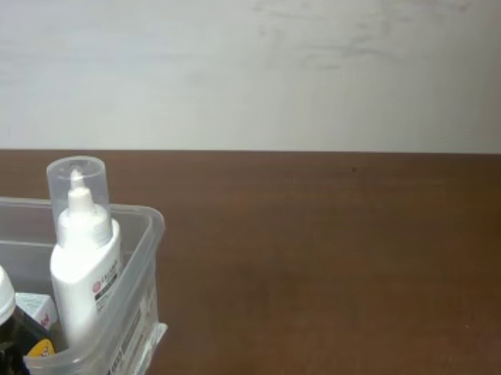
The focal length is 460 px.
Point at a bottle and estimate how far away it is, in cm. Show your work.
Location: (85, 262)
Opposite edges: (53, 253), (120, 250)
Apparent span = √((120 − 53)² + (253 − 250)²) = 67 px
True span ≈ 3.5 cm
Distance from the camera = focal length × true span ÷ apparent span = 460 × 3.5 ÷ 67 = 24.0 cm
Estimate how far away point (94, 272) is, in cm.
24.7
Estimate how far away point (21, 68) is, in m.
0.59
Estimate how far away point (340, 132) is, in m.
0.61
